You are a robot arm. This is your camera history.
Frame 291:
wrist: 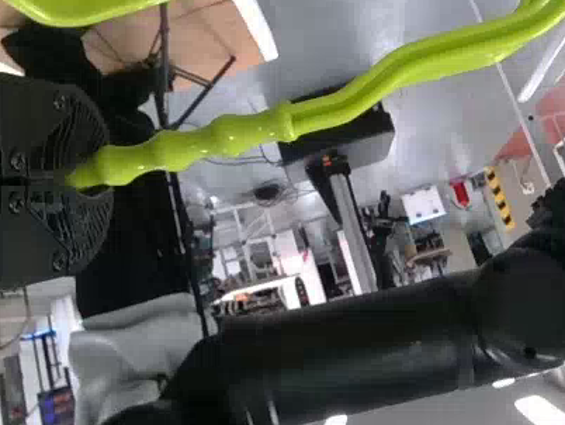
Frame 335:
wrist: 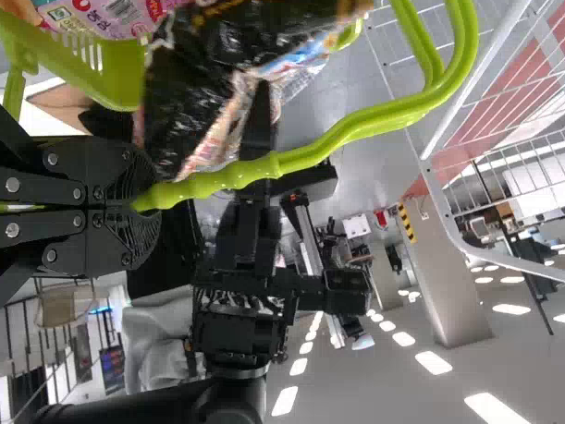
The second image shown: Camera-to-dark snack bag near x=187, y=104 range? Roughly 196 mm.
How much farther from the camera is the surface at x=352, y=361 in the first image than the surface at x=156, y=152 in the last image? 148 mm.
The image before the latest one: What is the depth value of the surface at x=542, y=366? Roughly 334 mm.
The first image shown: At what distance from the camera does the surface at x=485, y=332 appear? Roughly 343 mm.
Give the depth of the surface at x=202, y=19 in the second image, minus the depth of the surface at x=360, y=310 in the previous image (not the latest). -188 mm.
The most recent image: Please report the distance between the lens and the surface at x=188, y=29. Roughly 185 mm.
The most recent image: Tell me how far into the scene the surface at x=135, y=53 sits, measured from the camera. Roughly 357 mm.
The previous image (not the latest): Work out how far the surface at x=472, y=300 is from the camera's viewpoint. Roughly 354 mm.
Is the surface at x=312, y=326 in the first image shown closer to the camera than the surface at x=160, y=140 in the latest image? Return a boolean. False
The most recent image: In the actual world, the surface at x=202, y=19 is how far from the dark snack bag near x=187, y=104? Roughly 43 mm.
